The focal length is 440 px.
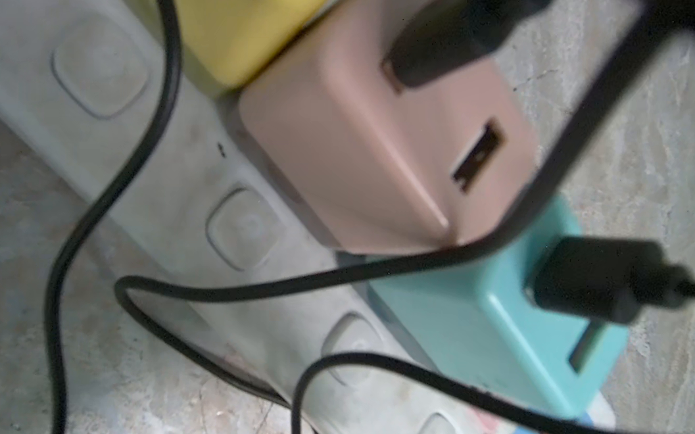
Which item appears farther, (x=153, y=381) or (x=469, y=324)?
(x=153, y=381)

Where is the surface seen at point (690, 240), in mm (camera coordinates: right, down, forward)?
(180, 13, 266)

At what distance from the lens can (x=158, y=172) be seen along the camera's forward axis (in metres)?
0.089

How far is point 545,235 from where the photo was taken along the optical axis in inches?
3.24

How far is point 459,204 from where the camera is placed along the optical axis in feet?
0.235

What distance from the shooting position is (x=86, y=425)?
105 millimetres

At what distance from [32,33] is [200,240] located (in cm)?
4.8

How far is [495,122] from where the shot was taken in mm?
76

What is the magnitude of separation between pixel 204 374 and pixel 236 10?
0.316ft

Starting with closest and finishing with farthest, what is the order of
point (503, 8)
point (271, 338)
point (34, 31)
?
point (503, 8), point (34, 31), point (271, 338)

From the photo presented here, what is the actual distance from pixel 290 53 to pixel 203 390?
3.72 inches

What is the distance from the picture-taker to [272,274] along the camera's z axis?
0.102 meters

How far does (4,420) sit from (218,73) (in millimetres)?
96

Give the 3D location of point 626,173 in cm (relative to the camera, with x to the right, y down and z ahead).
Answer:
(13.0, -1.8, 23.6)

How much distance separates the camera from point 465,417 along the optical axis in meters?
0.139

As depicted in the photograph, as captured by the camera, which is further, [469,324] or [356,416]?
[356,416]

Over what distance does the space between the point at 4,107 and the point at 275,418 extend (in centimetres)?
10.7

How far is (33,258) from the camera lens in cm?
9.9

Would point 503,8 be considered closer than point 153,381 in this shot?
Yes

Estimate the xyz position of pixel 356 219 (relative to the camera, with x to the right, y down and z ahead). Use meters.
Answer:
(0.001, 0.001, 0.081)

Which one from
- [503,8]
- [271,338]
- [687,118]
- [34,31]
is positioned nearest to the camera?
[503,8]

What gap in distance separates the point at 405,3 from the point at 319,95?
17mm

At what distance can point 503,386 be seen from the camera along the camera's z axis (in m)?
0.096
